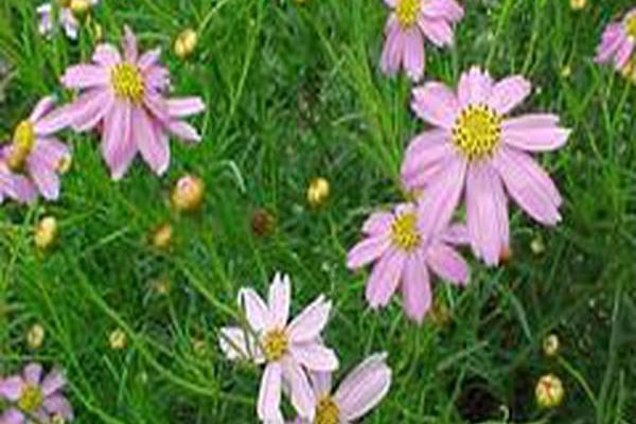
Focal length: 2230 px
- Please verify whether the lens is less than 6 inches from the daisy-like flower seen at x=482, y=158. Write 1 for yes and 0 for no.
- 0
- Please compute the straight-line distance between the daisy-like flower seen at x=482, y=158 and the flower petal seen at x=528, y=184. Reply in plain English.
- Best guess: 0.4 inches.
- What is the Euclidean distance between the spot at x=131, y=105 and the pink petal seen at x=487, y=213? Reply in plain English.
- Best guess: 2.3 inches.
